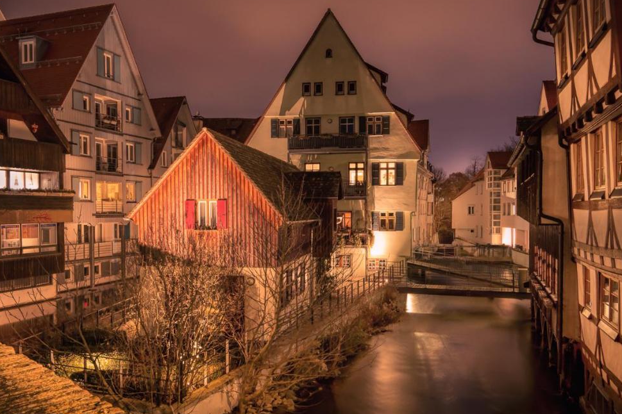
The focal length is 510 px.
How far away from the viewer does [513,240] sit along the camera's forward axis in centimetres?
4470

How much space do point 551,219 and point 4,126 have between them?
74.7ft

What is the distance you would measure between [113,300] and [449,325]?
1566cm

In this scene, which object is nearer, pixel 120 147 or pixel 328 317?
pixel 328 317

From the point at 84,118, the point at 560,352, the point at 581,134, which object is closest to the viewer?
the point at 581,134

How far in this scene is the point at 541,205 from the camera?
1584 cm

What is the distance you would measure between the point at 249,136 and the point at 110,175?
31.0ft

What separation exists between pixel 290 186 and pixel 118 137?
48.7 feet

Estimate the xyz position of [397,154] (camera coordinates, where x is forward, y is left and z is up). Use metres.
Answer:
(33.47, -5.63, 3.45)

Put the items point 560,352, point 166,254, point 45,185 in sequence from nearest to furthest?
point 560,352 → point 166,254 → point 45,185

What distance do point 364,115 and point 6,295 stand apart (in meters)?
22.9

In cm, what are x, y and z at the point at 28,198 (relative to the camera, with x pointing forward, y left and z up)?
(2270, 1277, 39)

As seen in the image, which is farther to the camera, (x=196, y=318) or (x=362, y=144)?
(x=362, y=144)

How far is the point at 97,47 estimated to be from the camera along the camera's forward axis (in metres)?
30.6

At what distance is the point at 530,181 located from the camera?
1883cm

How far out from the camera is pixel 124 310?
14.1m

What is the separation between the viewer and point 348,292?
87.2 feet

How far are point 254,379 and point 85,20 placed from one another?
85.7 ft

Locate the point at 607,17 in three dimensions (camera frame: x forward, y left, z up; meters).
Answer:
(9.61, -5.47, 3.49)

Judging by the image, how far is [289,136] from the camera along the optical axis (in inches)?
1353

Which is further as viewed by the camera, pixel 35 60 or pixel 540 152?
pixel 35 60

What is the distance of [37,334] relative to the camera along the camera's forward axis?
12.4 meters

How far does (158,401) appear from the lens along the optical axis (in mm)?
13283
